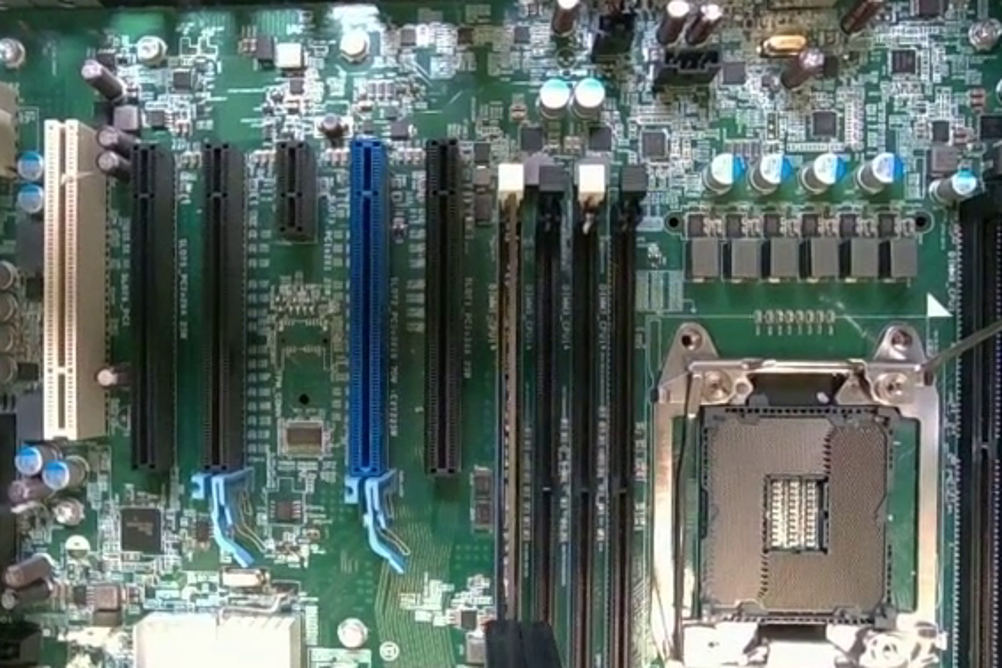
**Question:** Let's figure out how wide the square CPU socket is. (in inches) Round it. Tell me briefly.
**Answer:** The real width of the square CPU socket is roughly 2 inches.

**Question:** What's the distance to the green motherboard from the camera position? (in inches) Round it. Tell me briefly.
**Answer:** The z-distance from the camera to the green motherboard is 8 inches.

